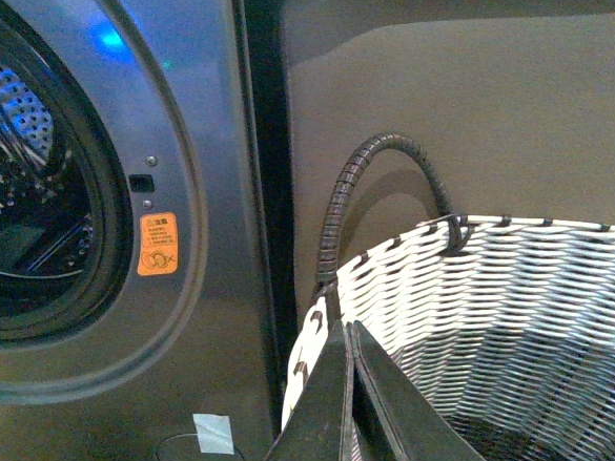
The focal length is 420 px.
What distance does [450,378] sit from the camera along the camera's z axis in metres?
0.42

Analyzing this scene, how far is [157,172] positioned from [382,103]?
17.9 centimetres

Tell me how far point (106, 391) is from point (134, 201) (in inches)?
9.42

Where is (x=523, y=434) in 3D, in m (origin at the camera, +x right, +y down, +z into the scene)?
(0.232, 0.220, 0.445)

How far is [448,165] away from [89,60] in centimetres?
27.0

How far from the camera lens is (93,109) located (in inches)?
12.11

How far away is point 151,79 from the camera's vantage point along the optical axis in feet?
0.94

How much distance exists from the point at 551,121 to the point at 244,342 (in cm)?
31.6

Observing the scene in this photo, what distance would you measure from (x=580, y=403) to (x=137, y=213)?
0.45m

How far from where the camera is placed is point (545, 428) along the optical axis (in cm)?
43.4

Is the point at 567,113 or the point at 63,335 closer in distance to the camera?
the point at 567,113

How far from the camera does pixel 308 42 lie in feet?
0.96

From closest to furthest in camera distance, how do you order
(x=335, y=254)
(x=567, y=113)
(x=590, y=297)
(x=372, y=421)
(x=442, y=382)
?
(x=372, y=421) → (x=335, y=254) → (x=567, y=113) → (x=590, y=297) → (x=442, y=382)

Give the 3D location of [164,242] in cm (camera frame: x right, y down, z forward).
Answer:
(-12.2, 1.0, 35.5)

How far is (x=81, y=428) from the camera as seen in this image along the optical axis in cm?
48.3

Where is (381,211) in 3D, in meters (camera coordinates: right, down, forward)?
(0.061, -0.016, 0.350)

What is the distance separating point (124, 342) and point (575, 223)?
0.42 meters

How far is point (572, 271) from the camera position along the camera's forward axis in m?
0.35

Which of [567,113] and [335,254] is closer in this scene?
[335,254]

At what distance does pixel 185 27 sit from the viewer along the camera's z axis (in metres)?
0.27

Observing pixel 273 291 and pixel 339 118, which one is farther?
pixel 273 291

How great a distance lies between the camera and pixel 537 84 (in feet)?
0.96

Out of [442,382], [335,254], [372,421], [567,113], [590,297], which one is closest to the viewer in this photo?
[372,421]
